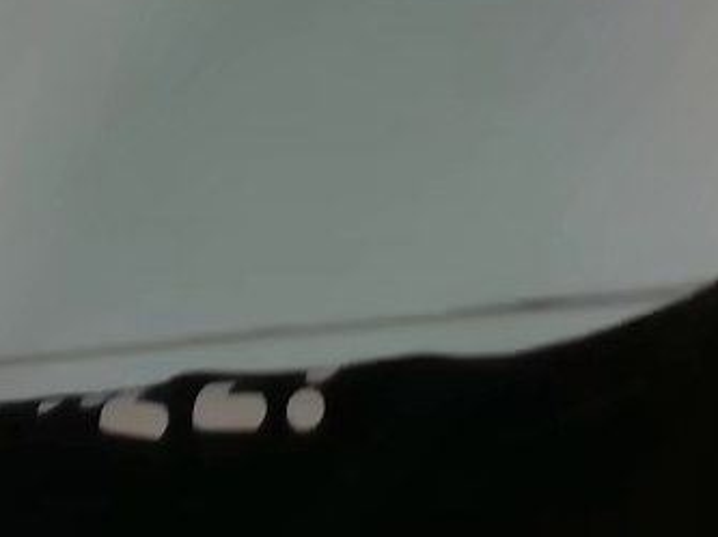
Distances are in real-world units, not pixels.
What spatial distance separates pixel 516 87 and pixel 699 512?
23.9 cm

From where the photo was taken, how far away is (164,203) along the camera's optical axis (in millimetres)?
610

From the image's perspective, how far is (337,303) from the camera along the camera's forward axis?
49.6 cm

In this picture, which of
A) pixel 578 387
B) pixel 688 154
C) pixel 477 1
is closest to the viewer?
pixel 578 387

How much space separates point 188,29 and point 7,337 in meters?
0.23

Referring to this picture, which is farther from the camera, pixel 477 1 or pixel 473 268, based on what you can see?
pixel 477 1

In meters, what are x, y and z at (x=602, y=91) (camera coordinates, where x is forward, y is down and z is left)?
(0.513, -0.068, -0.094)

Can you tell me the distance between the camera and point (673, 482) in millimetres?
356

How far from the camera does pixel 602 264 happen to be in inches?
17.52

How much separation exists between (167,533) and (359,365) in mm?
85

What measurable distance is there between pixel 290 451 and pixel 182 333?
0.400 feet

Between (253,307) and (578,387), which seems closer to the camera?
(578,387)

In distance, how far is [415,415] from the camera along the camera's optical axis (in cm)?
41.6

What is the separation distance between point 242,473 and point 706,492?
0.494 feet

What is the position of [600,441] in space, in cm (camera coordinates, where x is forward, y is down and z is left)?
(37.6, 4.8, -6.7)

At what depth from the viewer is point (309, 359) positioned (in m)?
0.48

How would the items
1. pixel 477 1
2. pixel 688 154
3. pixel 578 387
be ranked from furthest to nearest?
1. pixel 477 1
2. pixel 688 154
3. pixel 578 387

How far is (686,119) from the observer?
0.48m

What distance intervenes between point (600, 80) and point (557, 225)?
0.263ft

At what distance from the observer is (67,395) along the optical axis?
0.51 metres

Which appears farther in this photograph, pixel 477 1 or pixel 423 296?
pixel 477 1

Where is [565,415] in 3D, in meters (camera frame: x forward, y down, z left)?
(0.390, 0.043, -0.060)

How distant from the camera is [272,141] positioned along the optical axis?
605 millimetres
